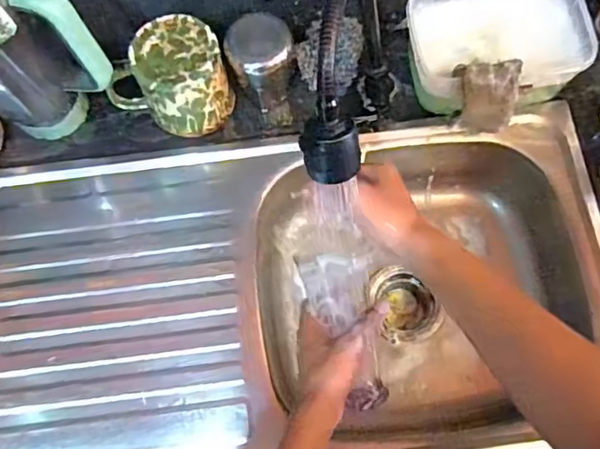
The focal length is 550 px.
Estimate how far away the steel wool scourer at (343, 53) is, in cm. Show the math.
Endpoints: (344, 16), (344, 95)
Real size ≈ 9.7 cm
Size in the image = 95 - 16 = 79 px
Distance from the camera = focal length · real size / size in the image = 550 · 9.7 / 79 = 67.5 cm
